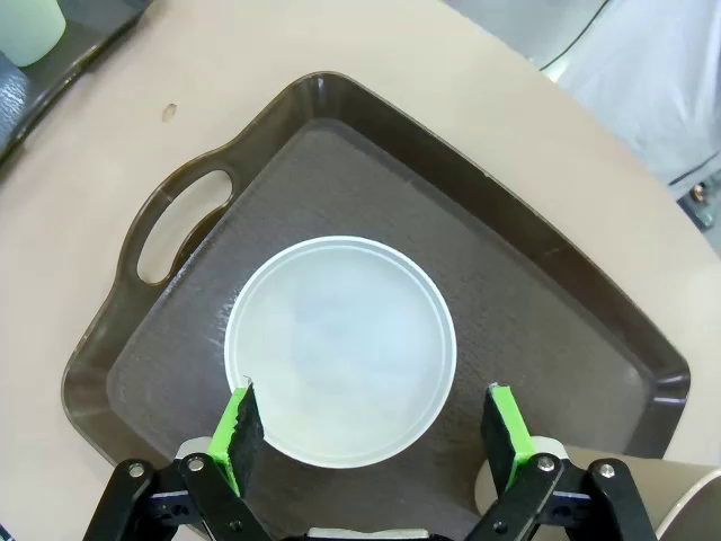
Q1. How far does pixel x=88, y=248 sit from the greyish white bowl at x=339, y=351?
Options: 187 mm | 105 mm
A1. 187 mm

Q2. Find the distance between pixel x=128, y=220 and the camera.
Options: 244 mm | 149 mm
A2. 244 mm

Q3. More than 100 mm between the camera and the greyish white bowl at x=339, y=351?
Options: No | Yes
A3. Yes

